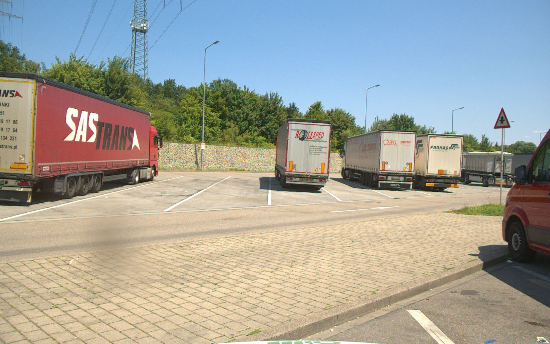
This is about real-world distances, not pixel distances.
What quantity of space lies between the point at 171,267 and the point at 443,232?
673 centimetres

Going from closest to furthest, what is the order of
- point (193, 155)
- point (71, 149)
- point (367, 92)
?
1. point (71, 149)
2. point (193, 155)
3. point (367, 92)

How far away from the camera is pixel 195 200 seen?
1919 cm

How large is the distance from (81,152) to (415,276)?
15492 millimetres

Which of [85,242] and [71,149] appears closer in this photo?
[85,242]

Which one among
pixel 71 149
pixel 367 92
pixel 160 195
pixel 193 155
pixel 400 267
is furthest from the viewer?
pixel 367 92

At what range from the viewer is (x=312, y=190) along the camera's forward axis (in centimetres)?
2784

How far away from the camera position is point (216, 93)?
56.3 metres

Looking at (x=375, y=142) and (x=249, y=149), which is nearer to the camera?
(x=375, y=142)

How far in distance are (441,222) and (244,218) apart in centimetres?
554

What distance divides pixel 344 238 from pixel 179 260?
12.1 feet

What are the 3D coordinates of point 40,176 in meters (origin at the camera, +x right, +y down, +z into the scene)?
(-7.82, 0.22, 15.14)

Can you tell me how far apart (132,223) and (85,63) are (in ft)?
126

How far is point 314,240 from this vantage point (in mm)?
8885

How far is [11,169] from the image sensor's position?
14.7 metres

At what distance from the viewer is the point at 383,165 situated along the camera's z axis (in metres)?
32.1

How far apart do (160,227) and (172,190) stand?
12346 mm

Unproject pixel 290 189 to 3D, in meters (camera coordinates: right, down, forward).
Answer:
(0.64, 1.18, 27.47)

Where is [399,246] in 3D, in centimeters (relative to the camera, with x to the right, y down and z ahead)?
(225, 138, 869)

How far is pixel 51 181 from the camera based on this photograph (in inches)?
641

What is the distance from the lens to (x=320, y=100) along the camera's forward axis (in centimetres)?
6995

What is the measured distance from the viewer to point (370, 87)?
68.7 metres

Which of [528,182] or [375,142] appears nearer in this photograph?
[528,182]
